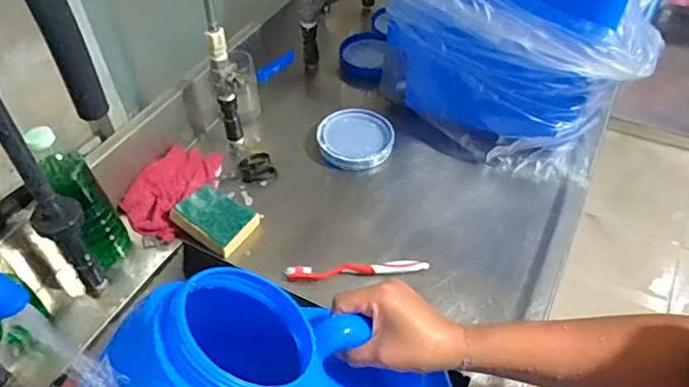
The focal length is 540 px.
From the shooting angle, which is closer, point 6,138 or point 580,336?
point 580,336

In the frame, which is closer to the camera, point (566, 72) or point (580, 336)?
point (580, 336)

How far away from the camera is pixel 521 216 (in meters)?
0.801

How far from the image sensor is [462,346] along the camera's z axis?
1.489ft

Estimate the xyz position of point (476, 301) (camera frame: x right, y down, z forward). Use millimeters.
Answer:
(171, 140, 692)

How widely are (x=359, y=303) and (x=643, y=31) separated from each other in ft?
1.931

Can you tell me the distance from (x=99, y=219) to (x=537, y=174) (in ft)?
2.110

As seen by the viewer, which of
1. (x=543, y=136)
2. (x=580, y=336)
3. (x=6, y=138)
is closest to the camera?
(x=580, y=336)

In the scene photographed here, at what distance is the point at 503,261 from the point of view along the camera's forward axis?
28.92 inches

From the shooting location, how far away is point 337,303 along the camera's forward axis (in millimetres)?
474

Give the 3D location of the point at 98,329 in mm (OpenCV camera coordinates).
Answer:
(-310, 172, 677)

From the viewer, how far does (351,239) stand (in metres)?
0.795

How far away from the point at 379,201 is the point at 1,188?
0.536 metres

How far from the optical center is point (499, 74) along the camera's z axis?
0.763 metres

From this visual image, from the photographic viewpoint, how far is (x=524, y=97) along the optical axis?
774 millimetres

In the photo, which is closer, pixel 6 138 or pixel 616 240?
pixel 6 138

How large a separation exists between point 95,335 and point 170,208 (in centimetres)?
18.9

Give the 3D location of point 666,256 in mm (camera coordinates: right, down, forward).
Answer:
(1180, 232, 1964)

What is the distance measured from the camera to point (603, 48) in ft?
2.258

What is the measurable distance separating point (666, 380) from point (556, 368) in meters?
0.086

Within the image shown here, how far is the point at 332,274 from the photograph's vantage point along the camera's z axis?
709mm

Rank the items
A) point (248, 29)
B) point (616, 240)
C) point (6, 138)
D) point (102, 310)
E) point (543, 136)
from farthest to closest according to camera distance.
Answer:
point (616, 240) → point (248, 29) → point (543, 136) → point (102, 310) → point (6, 138)

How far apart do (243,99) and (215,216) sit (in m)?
0.245
